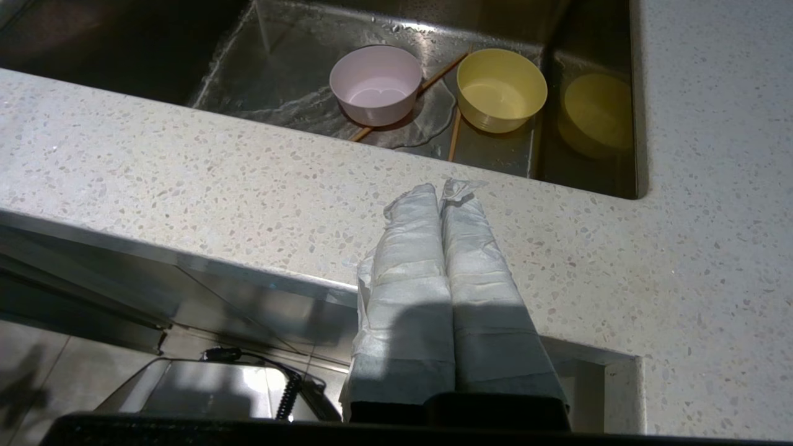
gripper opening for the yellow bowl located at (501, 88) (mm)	119
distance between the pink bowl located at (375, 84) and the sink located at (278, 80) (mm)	140
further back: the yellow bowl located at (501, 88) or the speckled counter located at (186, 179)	yellow bowl
